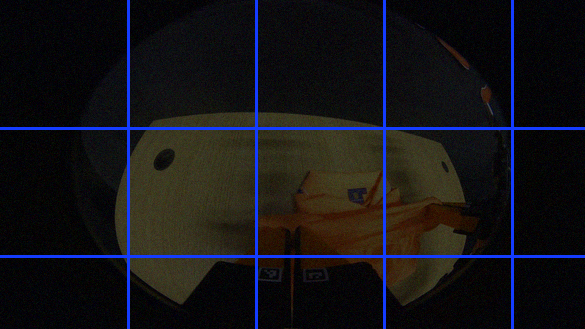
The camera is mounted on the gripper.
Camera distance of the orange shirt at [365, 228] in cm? 17.9 cm
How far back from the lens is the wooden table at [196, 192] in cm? 21.0 cm
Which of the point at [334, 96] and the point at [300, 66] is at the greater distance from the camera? the point at [334, 96]
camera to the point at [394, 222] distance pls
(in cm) 19.0 cm
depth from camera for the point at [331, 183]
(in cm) 24.2 cm
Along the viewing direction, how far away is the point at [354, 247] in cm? 16.9 cm
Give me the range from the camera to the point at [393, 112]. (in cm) 29.2 cm
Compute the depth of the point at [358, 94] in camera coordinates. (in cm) 25.3 cm
